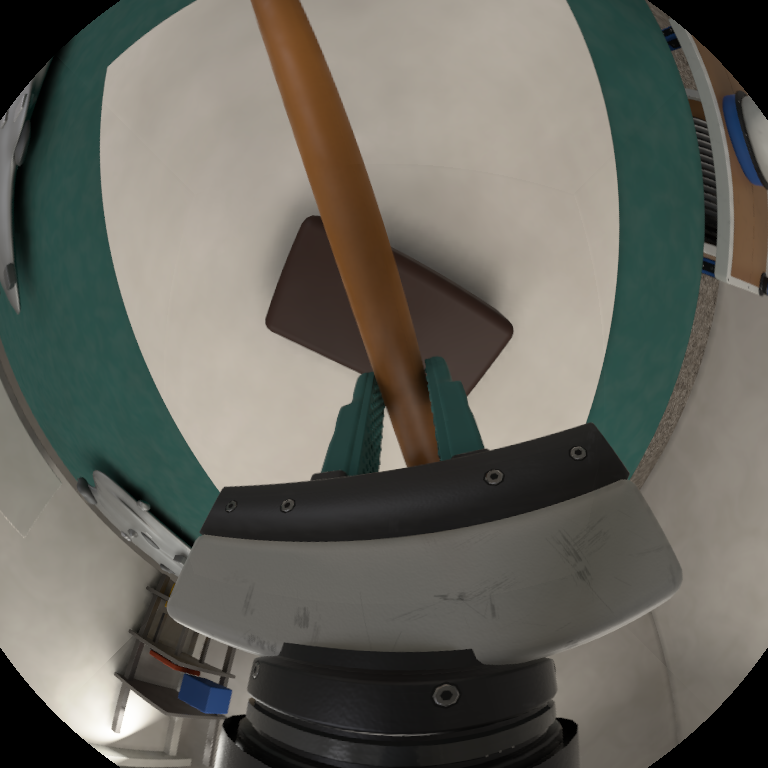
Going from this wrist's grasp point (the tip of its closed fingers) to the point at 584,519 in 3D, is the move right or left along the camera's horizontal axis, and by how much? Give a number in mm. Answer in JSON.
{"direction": "right", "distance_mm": 26}

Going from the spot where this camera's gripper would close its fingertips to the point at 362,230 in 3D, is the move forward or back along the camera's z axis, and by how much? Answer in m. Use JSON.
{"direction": "back", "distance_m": 0.052}

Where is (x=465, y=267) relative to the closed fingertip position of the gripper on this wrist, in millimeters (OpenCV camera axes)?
(74, -119, 114)

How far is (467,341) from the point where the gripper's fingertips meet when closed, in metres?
0.120

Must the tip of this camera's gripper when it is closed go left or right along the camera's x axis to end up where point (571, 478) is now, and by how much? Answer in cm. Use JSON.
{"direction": "right", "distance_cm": 2.8}

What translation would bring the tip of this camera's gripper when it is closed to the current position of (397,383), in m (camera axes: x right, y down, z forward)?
(-0.004, 0.002, -0.019)

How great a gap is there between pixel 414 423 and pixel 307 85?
171 mm

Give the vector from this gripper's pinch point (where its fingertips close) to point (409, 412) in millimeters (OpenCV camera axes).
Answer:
(2, 16, -12)

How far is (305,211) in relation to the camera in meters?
0.242

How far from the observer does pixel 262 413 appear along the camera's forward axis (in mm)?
378

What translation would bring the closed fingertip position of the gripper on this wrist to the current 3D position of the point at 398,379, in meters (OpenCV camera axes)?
(-0.004, 0.000, -0.021)

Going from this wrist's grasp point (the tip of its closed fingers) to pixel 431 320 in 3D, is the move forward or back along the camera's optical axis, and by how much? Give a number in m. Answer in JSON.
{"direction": "forward", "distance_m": 0.086}

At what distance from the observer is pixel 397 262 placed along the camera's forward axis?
21.5 centimetres

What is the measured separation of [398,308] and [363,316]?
0.051 feet

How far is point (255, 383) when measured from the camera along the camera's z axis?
0.352 metres

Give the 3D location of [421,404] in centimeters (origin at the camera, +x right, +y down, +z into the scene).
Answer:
(1.9, 1.0, 14.1)

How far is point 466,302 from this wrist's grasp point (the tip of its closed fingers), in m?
0.119

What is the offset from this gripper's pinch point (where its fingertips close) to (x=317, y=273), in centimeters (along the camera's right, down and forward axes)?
(-6.7, -9.2, 6.8)

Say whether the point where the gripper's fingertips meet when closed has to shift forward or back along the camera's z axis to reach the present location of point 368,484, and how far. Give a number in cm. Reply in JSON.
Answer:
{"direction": "back", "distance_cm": 8.8}
